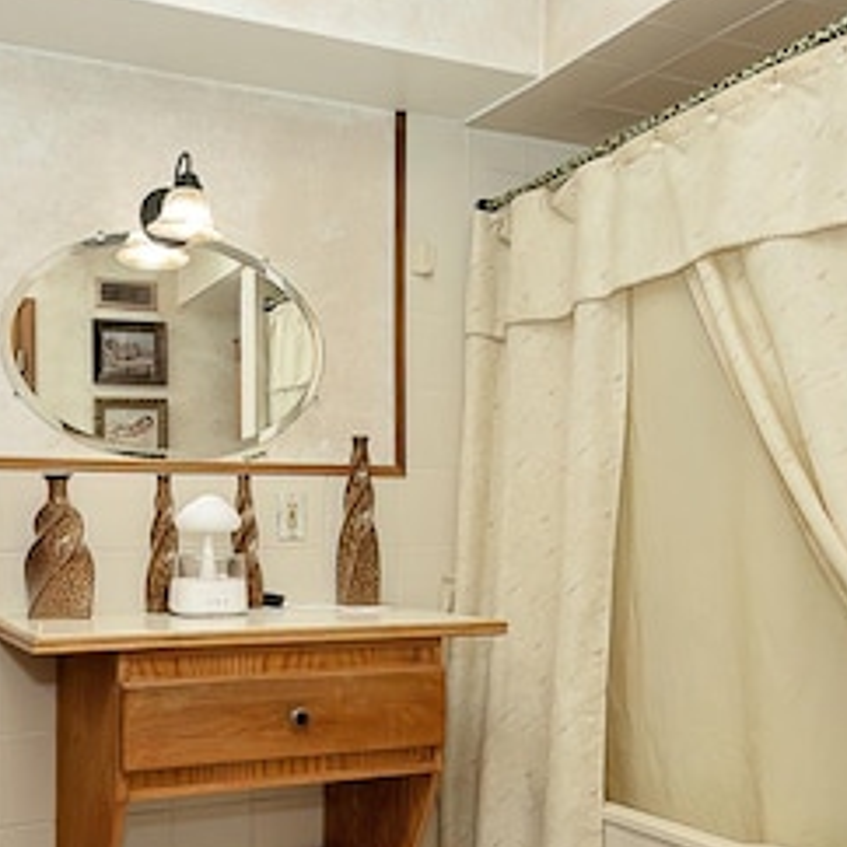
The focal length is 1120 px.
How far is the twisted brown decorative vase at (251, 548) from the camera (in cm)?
266.8
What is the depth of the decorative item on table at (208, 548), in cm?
242.0
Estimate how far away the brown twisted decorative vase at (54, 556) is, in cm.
242.2
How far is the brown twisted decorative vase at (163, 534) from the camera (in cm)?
257.2
